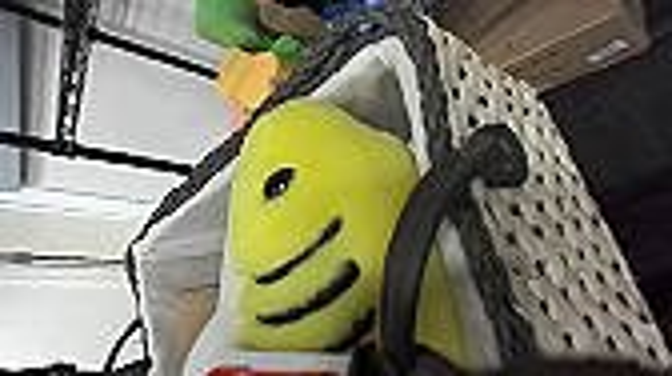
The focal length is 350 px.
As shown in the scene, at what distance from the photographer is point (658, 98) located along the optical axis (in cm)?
69.4

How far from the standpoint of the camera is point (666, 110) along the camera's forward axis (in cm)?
69.7

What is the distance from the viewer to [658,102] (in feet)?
2.28

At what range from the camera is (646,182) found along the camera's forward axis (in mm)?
698

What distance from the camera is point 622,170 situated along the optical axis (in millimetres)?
727

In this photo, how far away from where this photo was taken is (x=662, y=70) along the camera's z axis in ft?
2.27
